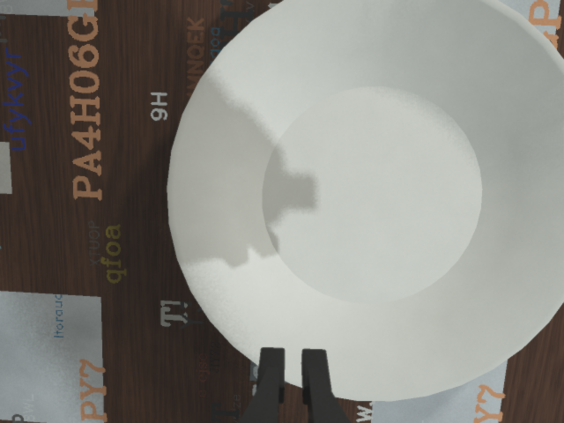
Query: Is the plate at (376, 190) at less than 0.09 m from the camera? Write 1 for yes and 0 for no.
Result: 0
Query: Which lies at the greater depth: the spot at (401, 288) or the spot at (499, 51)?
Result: spot at (401, 288)
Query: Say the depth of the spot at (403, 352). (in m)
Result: 0.185
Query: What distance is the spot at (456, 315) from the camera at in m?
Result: 0.184
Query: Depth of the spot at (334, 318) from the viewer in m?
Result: 0.190
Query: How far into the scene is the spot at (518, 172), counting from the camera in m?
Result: 0.175
